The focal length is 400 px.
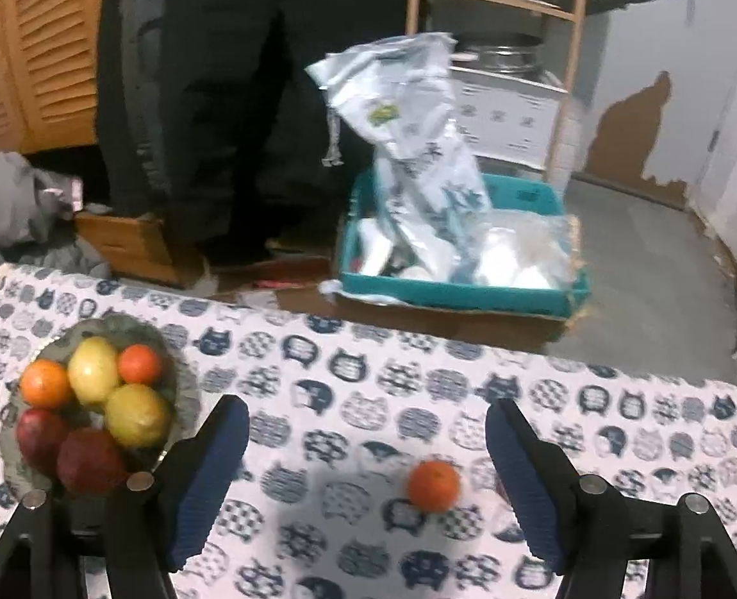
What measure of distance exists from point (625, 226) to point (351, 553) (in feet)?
4.82

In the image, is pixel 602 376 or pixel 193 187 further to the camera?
pixel 193 187

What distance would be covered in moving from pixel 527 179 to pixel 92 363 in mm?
748

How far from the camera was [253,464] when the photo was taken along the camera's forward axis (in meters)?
0.30

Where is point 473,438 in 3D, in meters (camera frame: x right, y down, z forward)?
(0.098, 0.130, 0.346)

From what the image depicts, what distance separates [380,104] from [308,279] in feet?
1.45

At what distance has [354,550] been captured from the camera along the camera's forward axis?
0.902 feet

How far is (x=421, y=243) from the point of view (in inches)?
21.74

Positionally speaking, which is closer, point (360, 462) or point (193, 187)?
point (360, 462)

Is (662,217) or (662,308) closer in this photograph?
(662,308)

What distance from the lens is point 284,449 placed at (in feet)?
1.05

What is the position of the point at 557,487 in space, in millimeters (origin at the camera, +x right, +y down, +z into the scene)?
(42, 41, 73)

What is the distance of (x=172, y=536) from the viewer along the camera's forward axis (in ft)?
0.20

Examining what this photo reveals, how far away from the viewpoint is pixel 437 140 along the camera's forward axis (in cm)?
57.1

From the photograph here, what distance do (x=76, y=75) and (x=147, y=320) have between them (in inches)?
23.02

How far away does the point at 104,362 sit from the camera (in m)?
0.33

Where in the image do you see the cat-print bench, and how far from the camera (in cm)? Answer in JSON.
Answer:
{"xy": [318, 561], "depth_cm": 26.4}

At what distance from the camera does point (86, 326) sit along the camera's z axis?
1.279 ft
